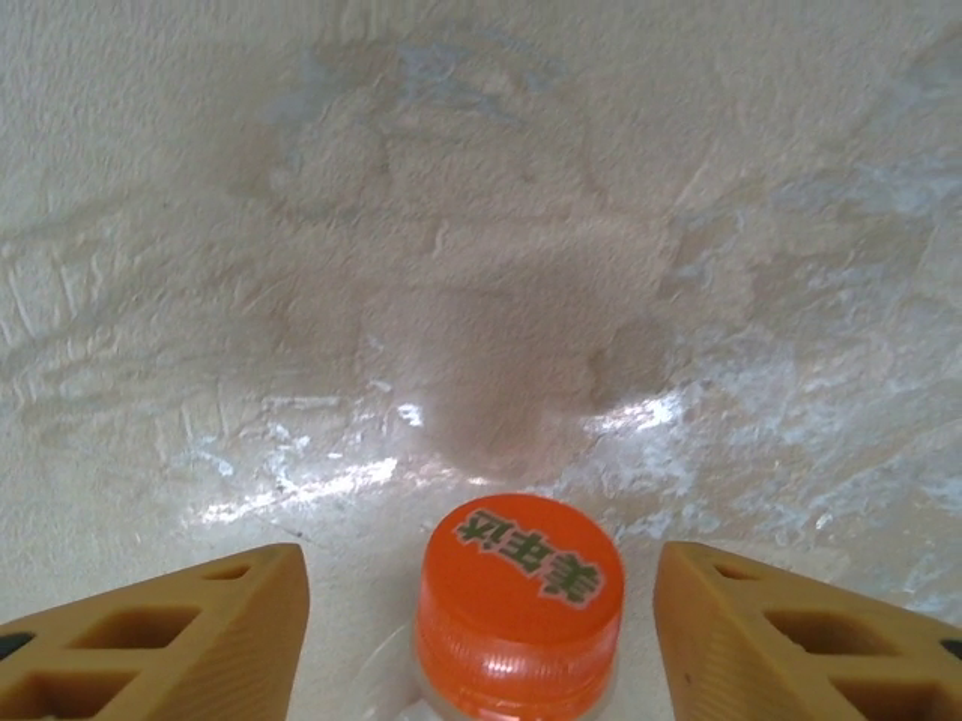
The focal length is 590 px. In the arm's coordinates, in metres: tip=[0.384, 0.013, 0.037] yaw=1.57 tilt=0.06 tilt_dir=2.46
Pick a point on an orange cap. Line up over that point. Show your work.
Orange cap: at (519, 579)
Going straight down, the gripper lands at: (481, 570)
Offset right in the picture: about 0.005 m
Offset up in the picture: about 0.007 m
Picture right, in the arm's axes = (cos(yaw), sin(yaw)) = (cos(1.57), sin(1.57)) = (0.001, 1.000)
Picture up, in the arm's axes = (-sin(yaw), cos(yaw)) = (-1.000, 0.001)
Move = offset right * picture right + offset up * picture up = 0.005 * (0.001, 1.000) + 0.007 * (-1.000, 0.001) = (-0.007, 0.005) m
Target = tip + move = (0.384, 0.013) + (-0.007, 0.005) = (0.377, 0.018) m
Length of the move = sqrt((-0.007)^2 + 0.005^2) = 0.009 m
Lined up to begin with (within 0.02 m)? 0.009 < 0.02, so yes
